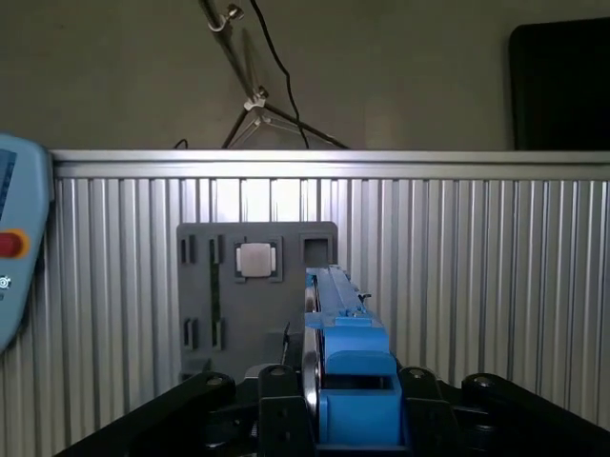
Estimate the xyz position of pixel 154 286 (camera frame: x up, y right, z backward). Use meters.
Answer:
(-0.073, -0.200, -0.490)

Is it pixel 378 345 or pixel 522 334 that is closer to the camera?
pixel 378 345

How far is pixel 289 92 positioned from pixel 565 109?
0.90 metres

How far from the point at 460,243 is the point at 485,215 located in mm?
50

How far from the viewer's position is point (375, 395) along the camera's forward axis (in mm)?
93

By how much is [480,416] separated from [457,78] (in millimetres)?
1378

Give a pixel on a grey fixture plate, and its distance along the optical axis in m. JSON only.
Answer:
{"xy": [206, 277], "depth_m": 0.479}

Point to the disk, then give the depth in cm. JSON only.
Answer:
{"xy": [311, 367], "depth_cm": 10.8}

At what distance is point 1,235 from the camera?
1.394 feet

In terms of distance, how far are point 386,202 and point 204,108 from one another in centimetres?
97.3

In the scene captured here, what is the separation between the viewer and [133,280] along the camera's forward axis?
0.49m

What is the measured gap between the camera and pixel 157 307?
1.612 feet

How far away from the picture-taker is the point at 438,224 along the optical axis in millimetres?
491

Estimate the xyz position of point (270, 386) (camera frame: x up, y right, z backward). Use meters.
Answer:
(-0.039, -0.009, -0.094)

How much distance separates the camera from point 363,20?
1254mm

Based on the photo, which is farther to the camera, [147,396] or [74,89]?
[74,89]

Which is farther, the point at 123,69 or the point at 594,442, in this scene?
the point at 123,69

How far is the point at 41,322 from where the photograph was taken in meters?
0.49

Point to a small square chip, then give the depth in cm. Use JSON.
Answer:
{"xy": [255, 260], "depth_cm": 46.7}

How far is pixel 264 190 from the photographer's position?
0.49m
